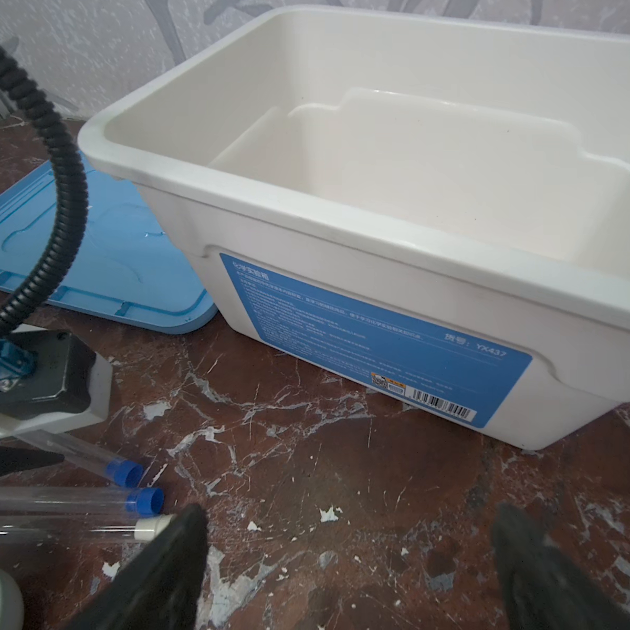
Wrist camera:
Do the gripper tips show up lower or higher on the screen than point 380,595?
Higher
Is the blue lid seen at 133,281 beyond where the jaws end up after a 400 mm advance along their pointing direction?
No
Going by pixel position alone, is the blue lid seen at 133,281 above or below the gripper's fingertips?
Above
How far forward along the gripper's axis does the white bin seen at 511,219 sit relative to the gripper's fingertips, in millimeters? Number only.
276
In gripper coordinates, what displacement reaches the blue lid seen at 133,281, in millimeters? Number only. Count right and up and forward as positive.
-210, -43, 276
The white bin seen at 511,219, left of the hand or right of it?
right
